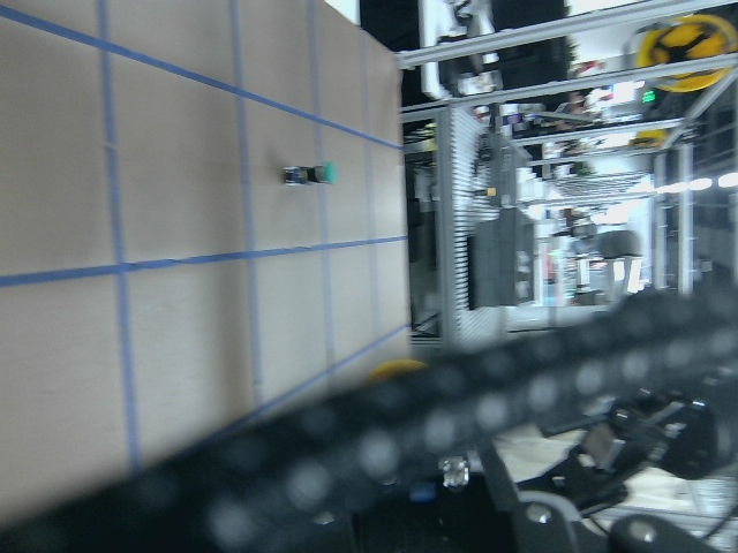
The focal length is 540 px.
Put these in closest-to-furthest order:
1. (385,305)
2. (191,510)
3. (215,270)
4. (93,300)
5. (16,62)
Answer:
(191,510), (16,62), (93,300), (215,270), (385,305)

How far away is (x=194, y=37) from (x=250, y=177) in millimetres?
175

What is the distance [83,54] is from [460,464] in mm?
527

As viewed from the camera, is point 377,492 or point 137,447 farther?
point 137,447

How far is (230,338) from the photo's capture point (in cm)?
64.5

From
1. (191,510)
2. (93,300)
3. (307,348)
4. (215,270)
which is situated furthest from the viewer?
(307,348)

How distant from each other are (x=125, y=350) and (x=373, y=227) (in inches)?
20.24

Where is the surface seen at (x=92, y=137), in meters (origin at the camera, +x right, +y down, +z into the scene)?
(-0.259, -0.125, 0.488)

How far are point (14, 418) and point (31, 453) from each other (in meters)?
0.034

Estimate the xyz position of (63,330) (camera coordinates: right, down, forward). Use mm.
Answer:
(-271, 48, 465)

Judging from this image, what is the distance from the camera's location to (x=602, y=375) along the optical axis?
17.8 centimetres

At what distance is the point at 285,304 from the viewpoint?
74.4 cm

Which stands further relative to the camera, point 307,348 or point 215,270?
point 307,348

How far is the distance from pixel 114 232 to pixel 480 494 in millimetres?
491

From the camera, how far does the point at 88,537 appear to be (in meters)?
0.096

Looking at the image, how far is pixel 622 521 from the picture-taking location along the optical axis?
119 millimetres

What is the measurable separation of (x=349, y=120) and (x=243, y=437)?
0.855 meters

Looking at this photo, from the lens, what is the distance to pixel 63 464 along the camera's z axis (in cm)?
46.5

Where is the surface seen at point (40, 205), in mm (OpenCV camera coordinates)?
(-282, -58, 450)

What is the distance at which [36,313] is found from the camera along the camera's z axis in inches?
17.56

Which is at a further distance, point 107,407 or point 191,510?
point 107,407

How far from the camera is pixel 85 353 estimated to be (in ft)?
1.577

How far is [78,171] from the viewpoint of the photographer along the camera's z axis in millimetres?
477
